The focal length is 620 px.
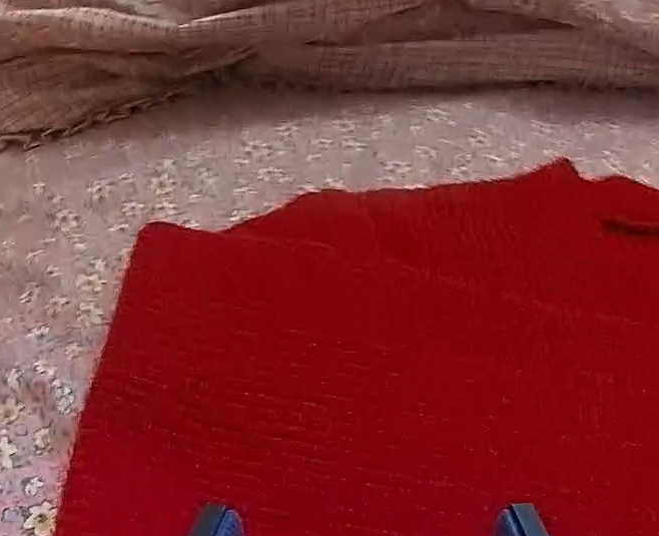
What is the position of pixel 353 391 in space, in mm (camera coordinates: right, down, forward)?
(6, 33, 161)

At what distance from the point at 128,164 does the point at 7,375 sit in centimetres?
14.0

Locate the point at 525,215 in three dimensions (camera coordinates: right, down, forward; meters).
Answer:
(0.079, -0.022, 0.240)

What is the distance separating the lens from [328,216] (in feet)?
0.777

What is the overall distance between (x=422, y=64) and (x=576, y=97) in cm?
10.1

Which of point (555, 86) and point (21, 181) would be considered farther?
point (555, 86)

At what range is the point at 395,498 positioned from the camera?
138mm

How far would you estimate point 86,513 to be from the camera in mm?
134

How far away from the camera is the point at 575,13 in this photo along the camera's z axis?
0.989 ft

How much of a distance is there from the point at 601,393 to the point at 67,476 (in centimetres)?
14.8

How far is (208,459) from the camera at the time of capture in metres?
0.147

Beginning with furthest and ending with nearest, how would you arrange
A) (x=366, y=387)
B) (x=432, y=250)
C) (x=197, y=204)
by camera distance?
(x=197, y=204), (x=432, y=250), (x=366, y=387)

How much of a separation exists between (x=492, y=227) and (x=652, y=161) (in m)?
0.137

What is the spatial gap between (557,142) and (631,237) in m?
0.093

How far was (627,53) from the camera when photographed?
1.085ft

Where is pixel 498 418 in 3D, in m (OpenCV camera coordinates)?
(0.044, 0.039, 0.154)

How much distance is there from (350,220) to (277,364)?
0.084 m

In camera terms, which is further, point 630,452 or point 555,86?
point 555,86

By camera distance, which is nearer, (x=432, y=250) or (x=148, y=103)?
(x=432, y=250)

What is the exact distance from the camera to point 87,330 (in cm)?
21.0

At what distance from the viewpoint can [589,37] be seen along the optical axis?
323 mm

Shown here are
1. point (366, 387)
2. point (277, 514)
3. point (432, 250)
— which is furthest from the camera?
point (432, 250)

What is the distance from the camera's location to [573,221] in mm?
238
